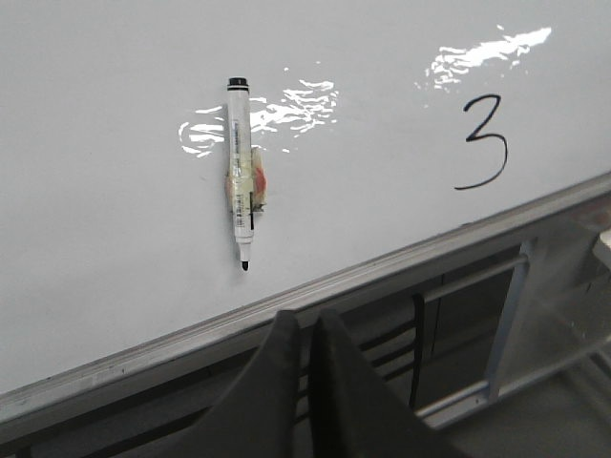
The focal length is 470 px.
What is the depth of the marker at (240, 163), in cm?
33.4
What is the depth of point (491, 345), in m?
0.660
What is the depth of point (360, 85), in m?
0.374
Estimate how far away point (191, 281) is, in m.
0.352
